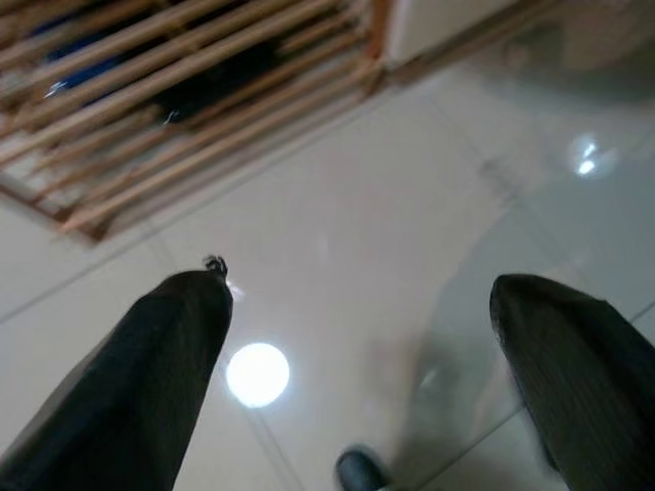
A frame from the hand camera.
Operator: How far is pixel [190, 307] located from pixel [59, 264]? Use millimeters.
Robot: Approximately 744 mm.
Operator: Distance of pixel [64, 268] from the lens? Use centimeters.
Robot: Roughly 68.5 cm from the viewpoint.
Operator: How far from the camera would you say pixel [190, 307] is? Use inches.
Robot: Close to 3.0 in.
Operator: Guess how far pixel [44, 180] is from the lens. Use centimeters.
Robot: Approximately 71.8 cm.
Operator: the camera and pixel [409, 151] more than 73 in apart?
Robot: nope
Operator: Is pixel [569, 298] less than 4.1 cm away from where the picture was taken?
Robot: nope
